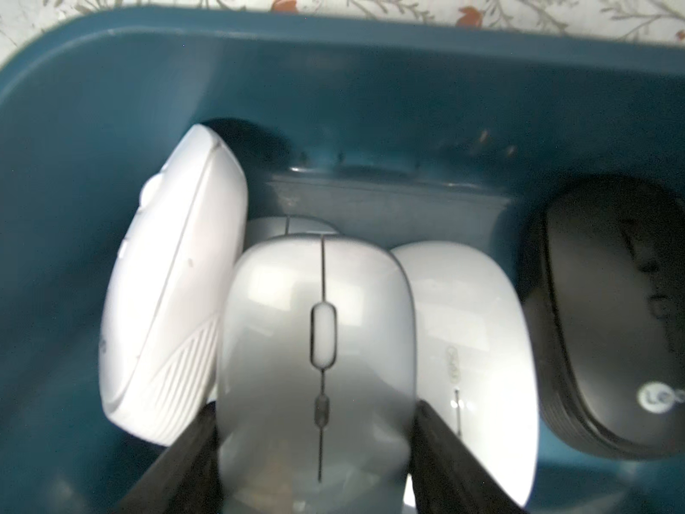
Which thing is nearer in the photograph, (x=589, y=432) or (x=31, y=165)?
(x=31, y=165)

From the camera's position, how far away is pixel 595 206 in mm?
115

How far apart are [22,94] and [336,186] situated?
0.096 meters

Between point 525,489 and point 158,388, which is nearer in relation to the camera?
point 158,388

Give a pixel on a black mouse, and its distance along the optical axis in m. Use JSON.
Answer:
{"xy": [624, 320], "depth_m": 0.110}

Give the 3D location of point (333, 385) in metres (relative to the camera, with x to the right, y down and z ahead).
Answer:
(-0.003, 0.032, 0.077)

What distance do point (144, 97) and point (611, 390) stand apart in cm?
17.2

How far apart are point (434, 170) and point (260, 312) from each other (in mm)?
83

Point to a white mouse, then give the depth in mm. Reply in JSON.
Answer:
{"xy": [171, 303], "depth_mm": 75}

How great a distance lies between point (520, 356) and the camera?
0.347ft

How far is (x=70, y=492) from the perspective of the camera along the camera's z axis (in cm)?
8.7

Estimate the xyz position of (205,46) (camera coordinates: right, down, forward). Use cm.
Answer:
(-3.2, -4.6, 6.4)

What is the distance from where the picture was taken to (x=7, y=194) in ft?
0.206

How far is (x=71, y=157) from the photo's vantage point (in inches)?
2.77

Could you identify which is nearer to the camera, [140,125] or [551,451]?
[140,125]

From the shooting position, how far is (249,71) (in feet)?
0.234

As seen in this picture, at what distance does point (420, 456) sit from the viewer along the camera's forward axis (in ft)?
0.282

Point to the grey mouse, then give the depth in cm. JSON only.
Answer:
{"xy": [318, 339], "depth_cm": 7.5}

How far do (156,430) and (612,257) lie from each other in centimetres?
16.1

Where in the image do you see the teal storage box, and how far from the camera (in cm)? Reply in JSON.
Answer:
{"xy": [55, 133], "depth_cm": 6.5}

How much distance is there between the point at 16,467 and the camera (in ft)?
0.245
